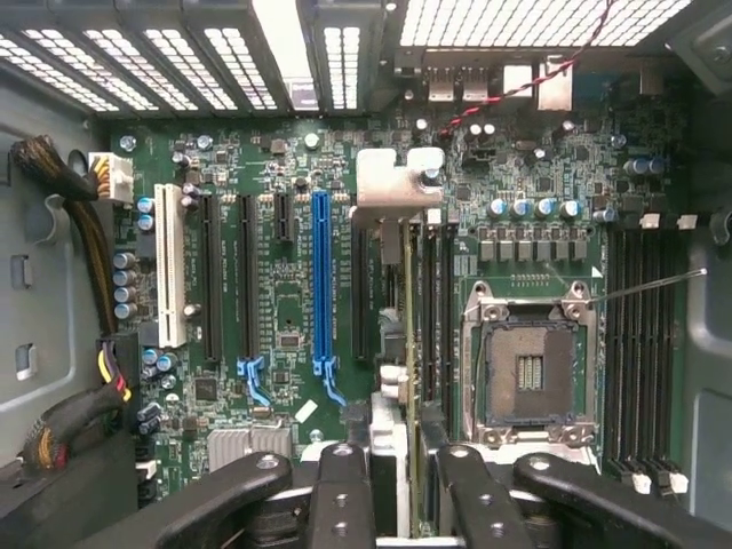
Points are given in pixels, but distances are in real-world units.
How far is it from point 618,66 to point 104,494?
324 mm

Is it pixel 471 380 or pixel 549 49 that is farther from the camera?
pixel 471 380

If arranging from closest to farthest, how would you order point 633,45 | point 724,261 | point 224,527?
point 224,527 < point 633,45 < point 724,261

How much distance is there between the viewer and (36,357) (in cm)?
19.8

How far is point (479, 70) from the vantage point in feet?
0.75

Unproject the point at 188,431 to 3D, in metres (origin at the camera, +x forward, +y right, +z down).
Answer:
(0.251, -0.099, 0.085)

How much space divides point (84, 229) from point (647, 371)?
0.31 metres

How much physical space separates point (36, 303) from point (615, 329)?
0.962 feet

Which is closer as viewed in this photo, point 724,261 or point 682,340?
point 724,261

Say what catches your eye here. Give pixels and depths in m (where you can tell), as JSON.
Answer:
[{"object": "gpu", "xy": [405, 297]}, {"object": "CPU socket", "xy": [527, 373], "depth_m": 0.255}]

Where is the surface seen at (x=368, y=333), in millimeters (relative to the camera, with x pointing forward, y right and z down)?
(249, 2, 29)

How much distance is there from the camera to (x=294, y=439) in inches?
10.03

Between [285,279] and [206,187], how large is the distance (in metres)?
0.07

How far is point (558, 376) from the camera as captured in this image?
9.97 inches

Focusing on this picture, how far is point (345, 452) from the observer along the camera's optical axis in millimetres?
107

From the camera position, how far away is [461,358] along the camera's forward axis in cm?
25.3

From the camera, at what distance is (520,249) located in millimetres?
245

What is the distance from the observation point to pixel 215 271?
240 mm
